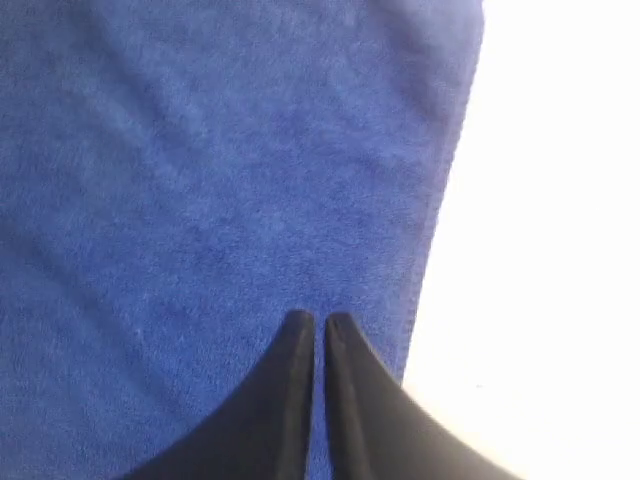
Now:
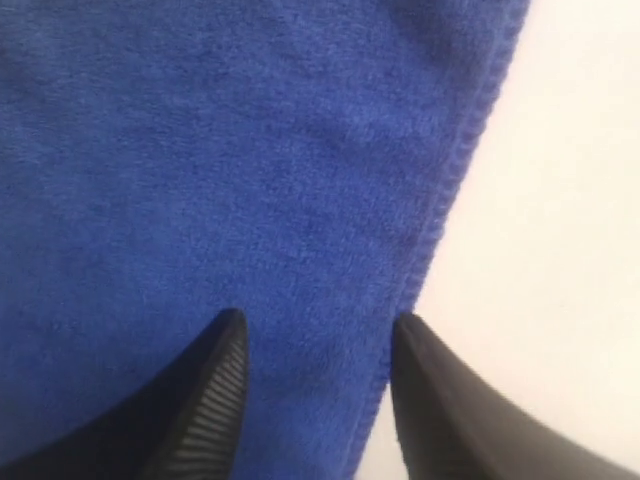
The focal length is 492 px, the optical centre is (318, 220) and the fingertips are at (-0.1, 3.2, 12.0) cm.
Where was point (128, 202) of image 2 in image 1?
[243, 214]
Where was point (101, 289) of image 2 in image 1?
[225, 277]
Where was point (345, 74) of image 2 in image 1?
[377, 127]
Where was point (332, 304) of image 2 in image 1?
[376, 273]
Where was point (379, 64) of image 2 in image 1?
[396, 121]
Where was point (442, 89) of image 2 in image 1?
[430, 135]
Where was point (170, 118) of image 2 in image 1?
[272, 157]
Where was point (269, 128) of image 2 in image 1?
[333, 161]
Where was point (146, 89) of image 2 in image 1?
[258, 139]
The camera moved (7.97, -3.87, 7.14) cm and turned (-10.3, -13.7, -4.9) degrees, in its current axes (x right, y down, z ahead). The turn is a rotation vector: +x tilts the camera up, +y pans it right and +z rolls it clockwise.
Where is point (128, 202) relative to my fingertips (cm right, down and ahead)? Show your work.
In image 1: (243, 214)
Lens distortion: small
With the camera's turn undone = (243, 214) rotated by (10.3, 13.7, 4.9) degrees = (366, 123)
Shift in x = 366 - 128 = 238 px
Pixels from centre = 366 - 318 = 48 px
Depth = (focal length * move right - pixels from centre * move ahead) / shift = (492 * 7.97 - 48 * 7.14) / 238 = (3921.24 - 342.72) / 238 = 3578.52 / 238 = 15.0 cm
Right of the camera = (x - centre x) * depth / focal length = (128 - 318) * 15.0 / 492 = -5.8 cm
Down from the camera = (y - centre y) * depth / focal length = (202 - 220) * 15.0 / 492 = -0.5 cm
Offset = (right, down, depth) - fingertips = (-5.8, -0.5, 15.0) - (-0.1, 3.2, 12.0) = (-5.7, -3.7, 3.0) cm
Is that point where the fingertips would close? no
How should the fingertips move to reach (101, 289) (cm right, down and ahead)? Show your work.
In image 1: (225, 277)
Lens distortion: small
With the camera's turn undone = (225, 277) rotated by (10.3, 13.7, 4.9) degrees = (343, 185)
Shift in x = 343 - 101 = 242 px
Pixels from centre = 343 - 318 = 25 px
Depth = (focal length * move right - pixels from centre * move ahead) / shift = (492 * 7.97 - 25 * 7.14) / 242 = (3921.24 - 178.5) / 242 = 3742.74 / 242 = 15.5 cm
Right of the camera = (x - centre x) * depth / focal length = (101 - 318) * 15.5 / 492 = -6.8 cm
Down from the camera = (y - centre y) * depth / focal length = (289 - 220) * 15.5 / 492 = 2.2 cm
Offset = (right, down, depth) - fingertips = (-6.8, 2.2, 15.5) - (-0.1, 3.2, 12.0) = (-6.7, -1.0, 3.5) cm
Is that point where the fingertips would close? no
